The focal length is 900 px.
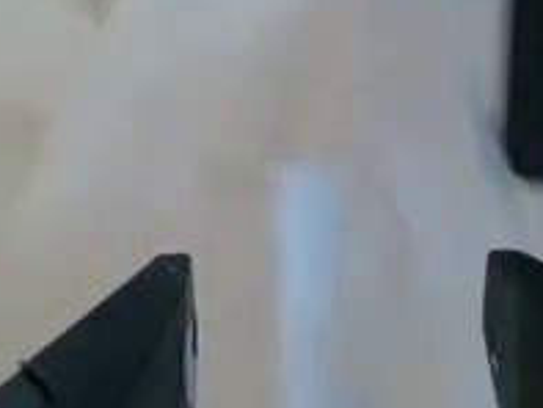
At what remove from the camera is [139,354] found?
0.078 m

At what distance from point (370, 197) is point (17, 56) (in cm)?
12.7

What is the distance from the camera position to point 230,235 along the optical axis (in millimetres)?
282

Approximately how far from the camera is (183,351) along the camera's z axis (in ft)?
0.321

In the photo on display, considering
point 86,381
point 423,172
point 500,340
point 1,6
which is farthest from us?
point 423,172

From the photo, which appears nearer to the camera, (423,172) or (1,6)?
(1,6)

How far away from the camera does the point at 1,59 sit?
270 millimetres

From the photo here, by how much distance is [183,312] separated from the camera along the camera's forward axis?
9.5 centimetres

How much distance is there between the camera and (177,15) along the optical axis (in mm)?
308

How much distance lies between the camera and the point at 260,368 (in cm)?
26.8

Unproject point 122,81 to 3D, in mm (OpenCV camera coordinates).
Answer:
(-48, -40, 286)

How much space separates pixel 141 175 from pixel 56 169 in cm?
2.7

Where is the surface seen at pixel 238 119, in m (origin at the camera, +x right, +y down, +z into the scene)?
(-0.011, -0.029, 0.301)

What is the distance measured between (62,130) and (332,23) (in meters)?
0.121

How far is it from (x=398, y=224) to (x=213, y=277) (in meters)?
0.076

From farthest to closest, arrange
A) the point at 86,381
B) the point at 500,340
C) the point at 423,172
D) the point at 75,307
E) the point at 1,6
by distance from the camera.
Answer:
the point at 423,172 > the point at 1,6 > the point at 75,307 > the point at 500,340 > the point at 86,381

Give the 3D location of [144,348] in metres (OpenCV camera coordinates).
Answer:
(-0.011, 0.013, 0.079)

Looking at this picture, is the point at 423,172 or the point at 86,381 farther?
the point at 423,172

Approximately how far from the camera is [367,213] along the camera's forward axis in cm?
31.1

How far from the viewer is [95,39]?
28.8cm

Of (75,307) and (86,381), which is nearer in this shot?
(86,381)

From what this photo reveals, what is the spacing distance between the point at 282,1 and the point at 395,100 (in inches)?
2.24

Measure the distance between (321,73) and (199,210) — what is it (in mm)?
80
